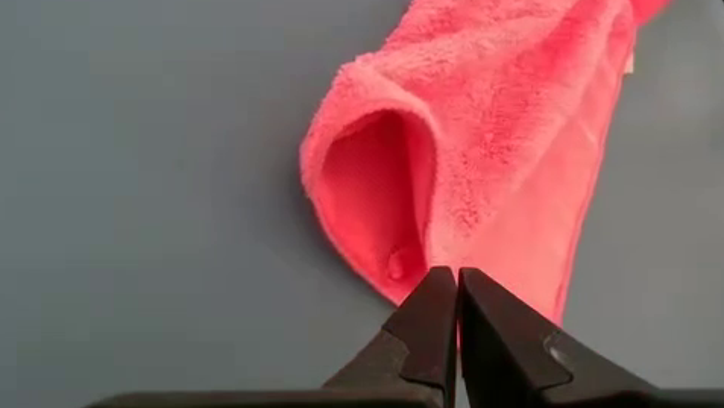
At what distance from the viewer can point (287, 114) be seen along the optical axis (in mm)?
185

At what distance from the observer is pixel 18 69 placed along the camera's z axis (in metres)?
0.142

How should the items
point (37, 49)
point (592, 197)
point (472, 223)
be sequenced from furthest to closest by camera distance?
1. point (592, 197)
2. point (472, 223)
3. point (37, 49)

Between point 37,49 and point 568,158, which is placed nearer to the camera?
point 37,49

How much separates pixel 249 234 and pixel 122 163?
43 millimetres

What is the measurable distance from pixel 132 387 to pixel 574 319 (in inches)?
8.29

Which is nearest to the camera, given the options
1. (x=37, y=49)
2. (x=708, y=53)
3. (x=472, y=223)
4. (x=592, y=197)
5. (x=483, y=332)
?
(x=483, y=332)

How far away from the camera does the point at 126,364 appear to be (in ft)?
0.467

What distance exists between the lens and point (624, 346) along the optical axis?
0.277 meters

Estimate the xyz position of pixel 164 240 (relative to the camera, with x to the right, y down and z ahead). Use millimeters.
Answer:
(-59, 11, 154)

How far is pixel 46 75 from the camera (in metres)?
0.146

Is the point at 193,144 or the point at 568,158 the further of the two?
the point at 568,158

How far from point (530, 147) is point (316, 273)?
0.374 ft

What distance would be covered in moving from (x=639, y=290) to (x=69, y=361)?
0.984ft

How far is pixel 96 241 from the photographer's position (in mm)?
144

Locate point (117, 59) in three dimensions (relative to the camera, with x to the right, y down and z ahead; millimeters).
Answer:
(-74, -44, 157)

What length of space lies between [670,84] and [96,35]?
0.380 metres

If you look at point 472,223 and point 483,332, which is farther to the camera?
point 472,223

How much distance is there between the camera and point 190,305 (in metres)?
0.154

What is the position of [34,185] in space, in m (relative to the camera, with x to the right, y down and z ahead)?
(-0.087, -0.005, 0.139)

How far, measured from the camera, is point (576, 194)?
25.6 cm

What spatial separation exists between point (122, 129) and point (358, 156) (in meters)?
0.075

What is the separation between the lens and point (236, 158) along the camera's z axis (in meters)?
0.171
